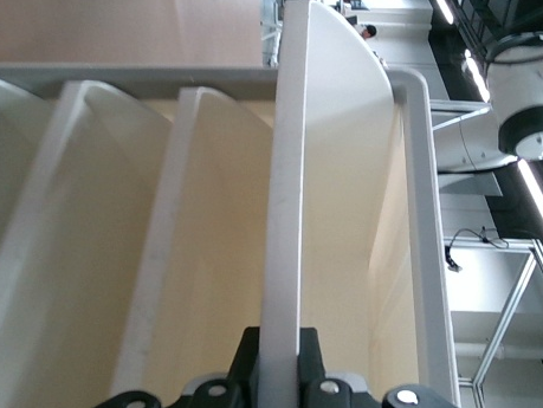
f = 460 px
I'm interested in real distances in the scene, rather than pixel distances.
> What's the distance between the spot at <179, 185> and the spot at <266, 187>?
11.0 centimeters
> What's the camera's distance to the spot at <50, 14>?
38.6 centimeters
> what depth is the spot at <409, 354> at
22.3 centimeters
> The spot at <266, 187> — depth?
34.2 centimeters
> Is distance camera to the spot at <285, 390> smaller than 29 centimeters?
Yes
